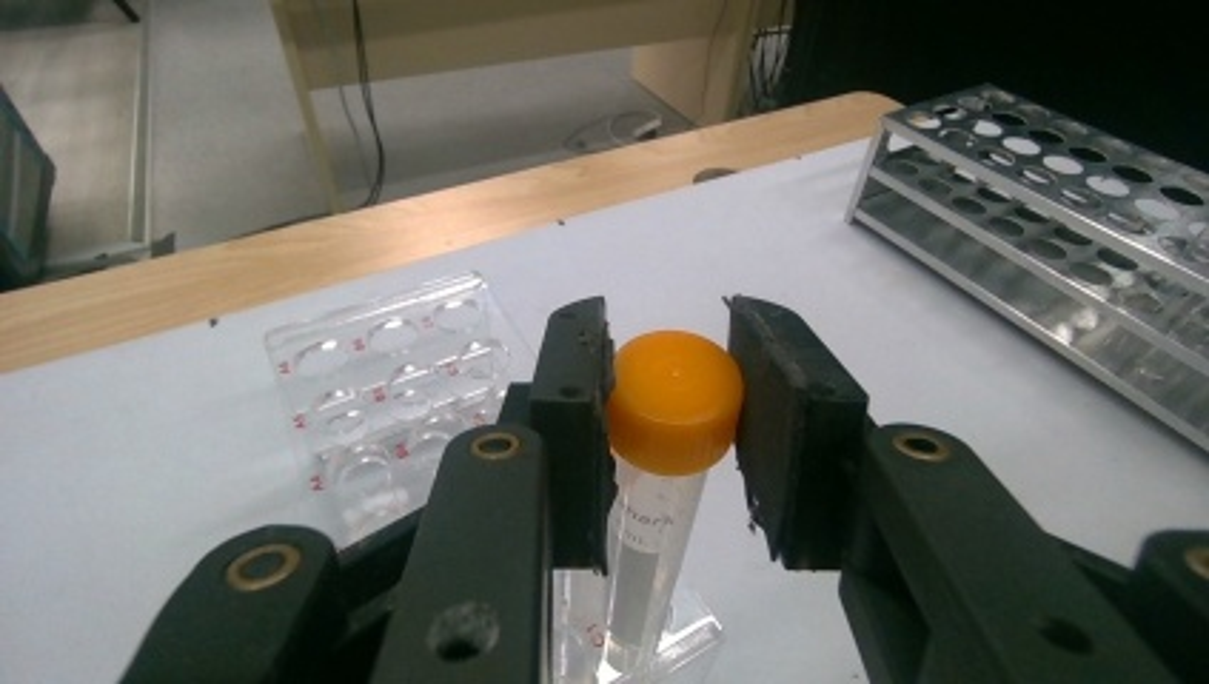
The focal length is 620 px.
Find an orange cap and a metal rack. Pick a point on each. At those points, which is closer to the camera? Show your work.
Orange cap: at (665, 434), depth ≈ 9.2 cm
Metal rack: at (1096, 229), depth ≈ 28.3 cm
Comparison: 9.2 < 28.3
Closer to the camera: orange cap
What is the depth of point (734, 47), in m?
1.68
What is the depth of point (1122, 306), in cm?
28.4
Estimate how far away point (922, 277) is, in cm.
36.4
